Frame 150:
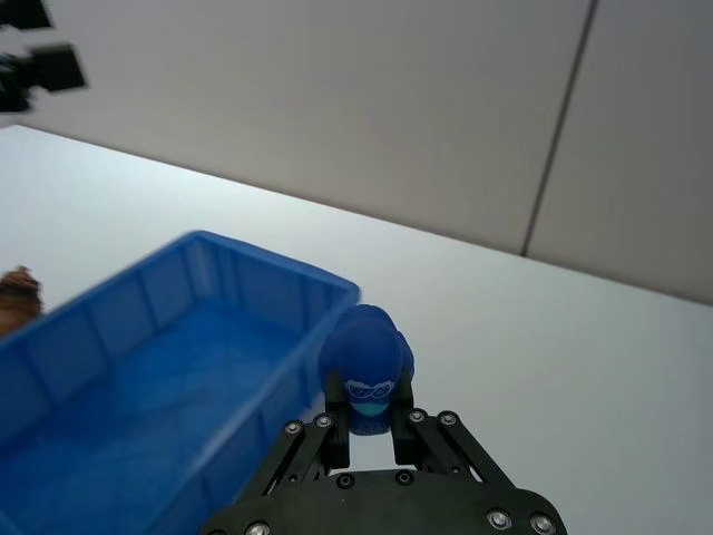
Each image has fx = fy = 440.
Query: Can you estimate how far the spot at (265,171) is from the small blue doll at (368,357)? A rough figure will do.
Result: A straight line from the small blue doll at (368,357) to the spot at (265,171) would be 52 cm long.
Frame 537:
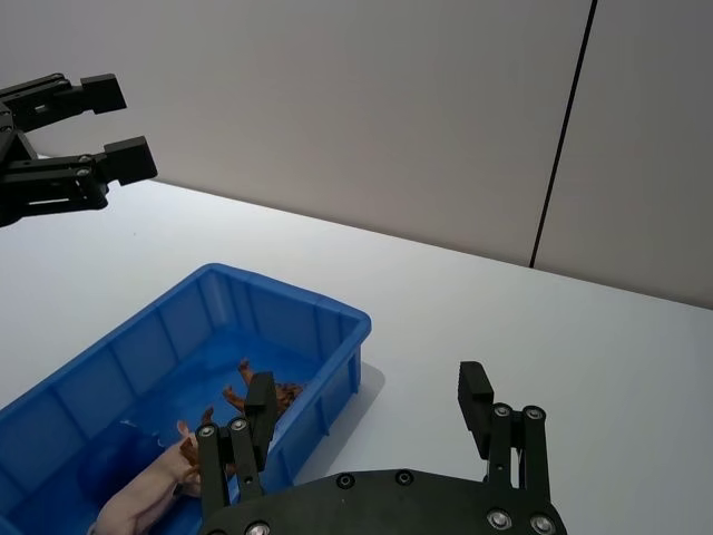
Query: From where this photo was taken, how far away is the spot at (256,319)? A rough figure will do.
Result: The depth of the spot at (256,319) is 41 cm.
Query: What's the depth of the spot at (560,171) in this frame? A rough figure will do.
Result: The spot at (560,171) lies at roughly 45 cm from the camera.
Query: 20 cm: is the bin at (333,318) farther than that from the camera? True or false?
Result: True
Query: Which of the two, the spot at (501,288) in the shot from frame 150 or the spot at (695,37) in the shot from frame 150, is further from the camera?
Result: Comparing the spot at (501,288) in the shot from frame 150 with the spot at (695,37) in the shot from frame 150, the object at greater depth is the spot at (501,288) in the shot from frame 150.
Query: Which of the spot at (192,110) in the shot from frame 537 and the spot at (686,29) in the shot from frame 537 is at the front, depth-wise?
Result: In the comparison between the spot at (192,110) in the shot from frame 537 and the spot at (686,29) in the shot from frame 537, the closer to the camera is the spot at (686,29) in the shot from frame 537.
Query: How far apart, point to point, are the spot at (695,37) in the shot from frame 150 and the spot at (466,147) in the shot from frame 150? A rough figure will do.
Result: A string stretched from the spot at (695,37) in the shot from frame 150 to the spot at (466,147) in the shot from frame 150 would measure 21 cm.
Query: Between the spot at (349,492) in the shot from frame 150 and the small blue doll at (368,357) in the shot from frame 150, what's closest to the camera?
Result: The nearer to the camera, of the spot at (349,492) in the shot from frame 150 and the small blue doll at (368,357) in the shot from frame 150, is the spot at (349,492) in the shot from frame 150.
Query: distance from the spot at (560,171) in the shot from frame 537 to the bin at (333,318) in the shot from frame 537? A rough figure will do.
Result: The bin at (333,318) in the shot from frame 537 lies at a distance from the spot at (560,171) in the shot from frame 537 of about 28 cm.
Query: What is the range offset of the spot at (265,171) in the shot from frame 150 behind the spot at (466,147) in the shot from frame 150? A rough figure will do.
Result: Depth-wise, the spot at (265,171) in the shot from frame 150 exceeds the spot at (466,147) in the shot from frame 150 by 15 cm.
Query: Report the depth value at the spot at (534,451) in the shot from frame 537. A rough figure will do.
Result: Measured from the camera, the spot at (534,451) in the shot from frame 537 is 14 cm away.
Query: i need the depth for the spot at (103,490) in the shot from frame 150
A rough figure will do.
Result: Relative to the camera, the spot at (103,490) in the shot from frame 150 sits at a depth of 27 cm.
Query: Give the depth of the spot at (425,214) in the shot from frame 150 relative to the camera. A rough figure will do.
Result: The camera's distance to the spot at (425,214) in the shot from frame 150 comes out to 55 cm.
